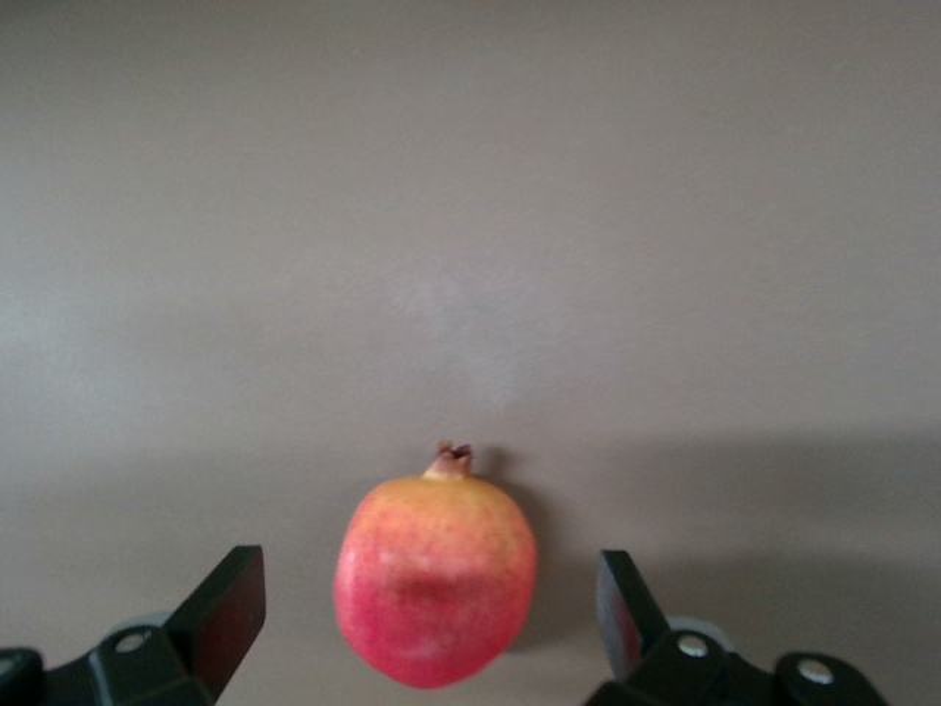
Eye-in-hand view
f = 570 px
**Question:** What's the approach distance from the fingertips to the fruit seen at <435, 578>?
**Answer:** 23 millimeters

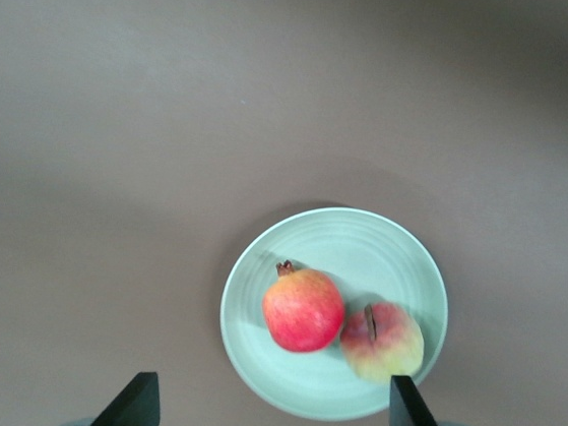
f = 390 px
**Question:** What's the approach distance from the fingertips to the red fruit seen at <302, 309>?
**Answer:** 175 millimeters

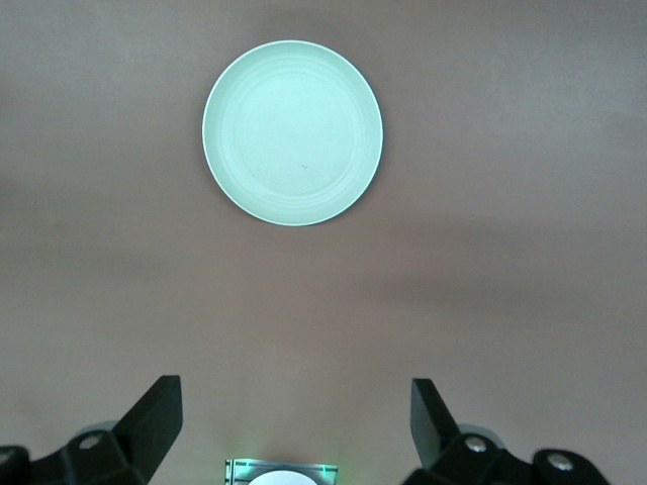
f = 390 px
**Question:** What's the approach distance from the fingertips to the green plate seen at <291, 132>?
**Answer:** 367 millimeters

